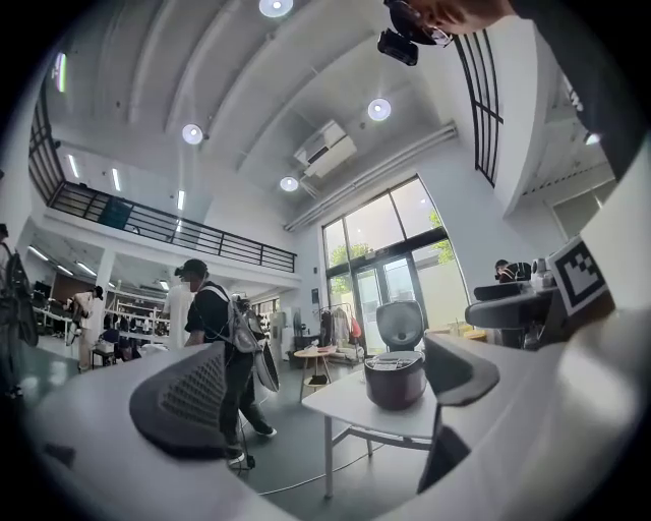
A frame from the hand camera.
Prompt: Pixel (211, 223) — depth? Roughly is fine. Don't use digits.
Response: twelve feet

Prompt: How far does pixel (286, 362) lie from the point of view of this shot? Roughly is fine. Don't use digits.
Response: thirteen feet

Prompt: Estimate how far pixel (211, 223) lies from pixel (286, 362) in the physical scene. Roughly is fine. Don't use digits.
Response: fifteen feet

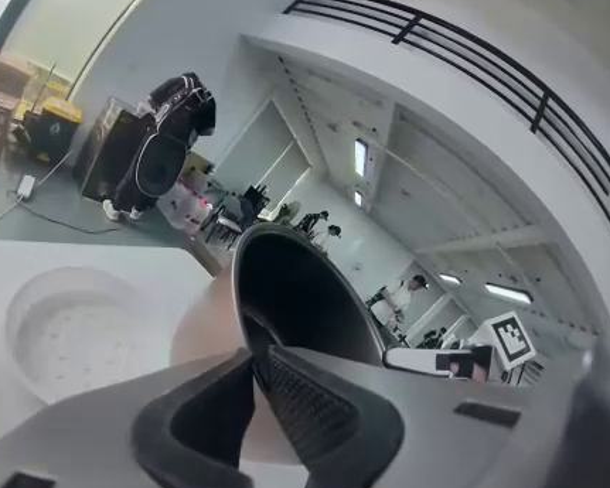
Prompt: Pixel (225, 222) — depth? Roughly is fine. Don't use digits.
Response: ten feet

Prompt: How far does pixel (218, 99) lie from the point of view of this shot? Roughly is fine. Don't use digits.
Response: eight feet

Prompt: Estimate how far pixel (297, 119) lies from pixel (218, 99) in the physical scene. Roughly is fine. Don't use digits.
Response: six feet

